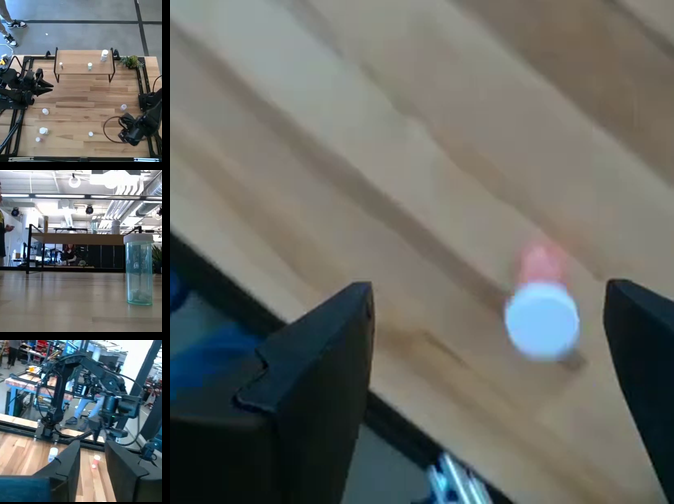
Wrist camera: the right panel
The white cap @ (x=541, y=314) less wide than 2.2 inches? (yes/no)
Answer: Yes
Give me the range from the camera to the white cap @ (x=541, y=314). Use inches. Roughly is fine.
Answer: 8 inches
